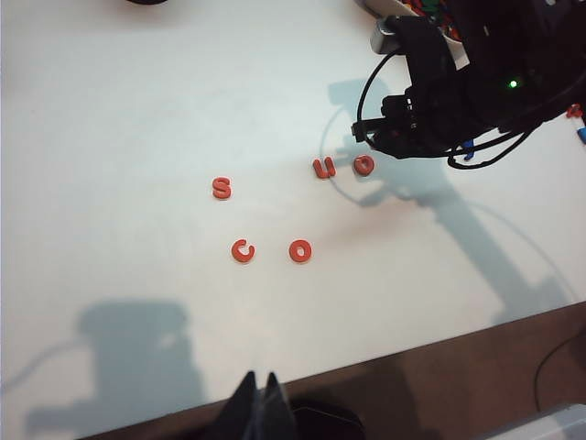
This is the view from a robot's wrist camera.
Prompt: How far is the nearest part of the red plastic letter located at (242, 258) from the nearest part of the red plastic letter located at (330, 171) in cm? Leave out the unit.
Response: 12

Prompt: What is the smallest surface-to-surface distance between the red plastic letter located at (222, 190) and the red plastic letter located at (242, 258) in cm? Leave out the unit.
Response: 5

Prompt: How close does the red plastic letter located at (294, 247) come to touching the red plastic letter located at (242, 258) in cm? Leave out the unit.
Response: 4

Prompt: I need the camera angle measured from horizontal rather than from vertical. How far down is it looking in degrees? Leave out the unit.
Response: 69

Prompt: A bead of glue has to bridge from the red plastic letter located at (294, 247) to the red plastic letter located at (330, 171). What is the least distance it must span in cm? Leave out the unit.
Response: 8

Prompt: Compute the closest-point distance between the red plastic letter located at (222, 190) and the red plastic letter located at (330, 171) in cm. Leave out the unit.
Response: 10

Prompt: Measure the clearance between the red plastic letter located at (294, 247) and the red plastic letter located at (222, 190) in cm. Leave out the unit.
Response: 9

